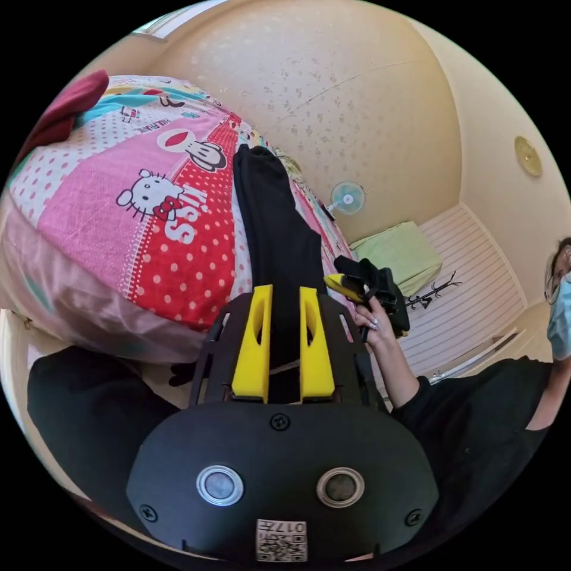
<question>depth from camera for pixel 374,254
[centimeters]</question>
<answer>Approximately 223.7 centimeters.</answer>
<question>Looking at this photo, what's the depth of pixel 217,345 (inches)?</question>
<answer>That's 3.1 inches.</answer>
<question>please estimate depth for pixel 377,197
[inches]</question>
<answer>Its depth is about 69.0 inches.</answer>
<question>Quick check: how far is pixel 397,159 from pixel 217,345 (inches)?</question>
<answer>About 92.0 inches apart.</answer>
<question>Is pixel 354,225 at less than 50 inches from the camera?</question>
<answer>No.</answer>
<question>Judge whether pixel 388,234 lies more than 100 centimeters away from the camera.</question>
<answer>Yes.</answer>
